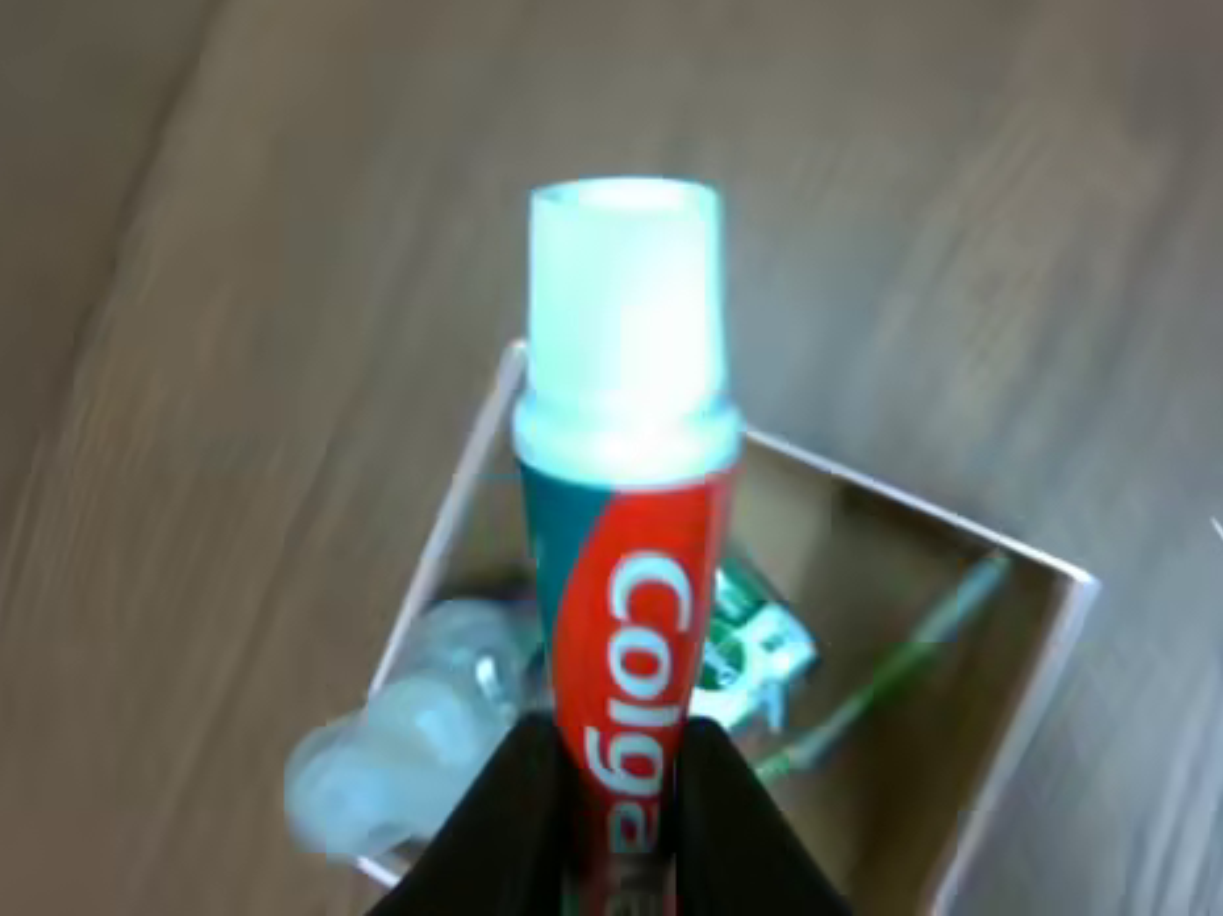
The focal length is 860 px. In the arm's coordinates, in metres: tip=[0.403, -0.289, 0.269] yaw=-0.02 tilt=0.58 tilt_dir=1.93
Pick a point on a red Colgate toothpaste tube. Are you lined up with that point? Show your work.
Red Colgate toothpaste tube: at (627, 548)
Spot straight below the gripper: (616, 746)
Error right in the image: about 0.008 m
Error up in the image: about 0.023 m
Image right, in the arm's axes = (cos(yaw), sin(yaw)) = (cos(-0.02), sin(-0.02)) = (1.000, -0.020)
Image up, in the arm's axes = (-sin(yaw), cos(yaw)) = (0.020, 1.000)
Move = error right * image right + error up * image up = 0.008 * (1.000, -0.020) + 0.023 * (0.020, 1.000) = (0.008, 0.023) m
Target = tip + move = (0.403, -0.289) + (0.008, 0.023) = (0.411, -0.266) m
Distance to move = sqrt(0.008^2 + 0.023^2) = 0.024 m
Lined up (within 0.02 m)? 0.024 >= 0.02, so no
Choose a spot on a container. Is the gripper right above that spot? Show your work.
Container: at (1037, 659)
Spot straight below the gripper: (616, 746)
Error right in the image: about 0.102 m
Error up in the image: about -0.030 m (measured in the arm's xy plane; from this camera angle, the point appears above the landing spot)
Image right, in the arm's axes = (cos(yaw), sin(yaw)) = (cos(-0.02), sin(-0.02)) = (1.000, -0.020)
Image up, in the arm's axes = (-sin(yaw), cos(yaw)) = (0.020, 1.000)
Move = error right * image right + error up * image up = 0.102 * (1.000, -0.020) + (-0.030) * (0.020, 1.000) = (0.101, -0.032) m
Target = tip + move = (0.403, -0.289) + (0.101, -0.032) = (0.504, -0.321) m
Distance to move = sqrt(0.101^2 + (-0.032)^2) = 0.106 m
Lined up (within 0.02 m)? 0.106 >= 0.02, so no
